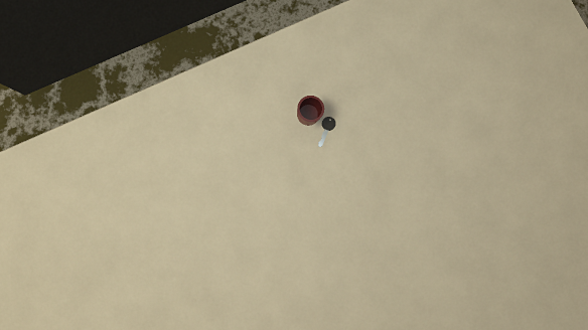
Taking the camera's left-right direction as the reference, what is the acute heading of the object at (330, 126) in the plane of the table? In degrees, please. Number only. 76
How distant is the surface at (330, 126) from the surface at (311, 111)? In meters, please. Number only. 0.042
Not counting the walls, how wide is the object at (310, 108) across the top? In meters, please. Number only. 0.037
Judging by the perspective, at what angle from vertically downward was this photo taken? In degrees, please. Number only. 6
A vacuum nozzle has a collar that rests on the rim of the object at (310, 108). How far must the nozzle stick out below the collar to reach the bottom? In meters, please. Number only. 0.049
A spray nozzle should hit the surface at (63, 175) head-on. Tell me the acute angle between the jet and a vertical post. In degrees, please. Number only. 0
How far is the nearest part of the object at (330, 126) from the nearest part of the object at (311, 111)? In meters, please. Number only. 0.007
